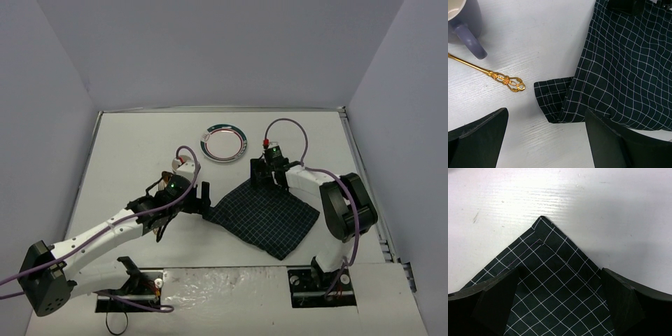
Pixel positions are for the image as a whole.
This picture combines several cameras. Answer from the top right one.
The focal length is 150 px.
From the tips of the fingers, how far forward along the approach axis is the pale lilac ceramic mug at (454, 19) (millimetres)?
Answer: That'd be 71 mm.
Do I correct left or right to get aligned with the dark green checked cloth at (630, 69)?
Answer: It's right for the dark green checked cloth at (630, 69).
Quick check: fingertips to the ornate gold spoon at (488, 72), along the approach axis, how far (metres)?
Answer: About 0.103 m.
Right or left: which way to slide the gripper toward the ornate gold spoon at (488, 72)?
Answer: That's left.
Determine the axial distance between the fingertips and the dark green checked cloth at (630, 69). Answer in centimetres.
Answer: Something like 13.7 cm.
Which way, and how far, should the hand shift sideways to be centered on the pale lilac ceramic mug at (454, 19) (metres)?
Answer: 0.094 m left.
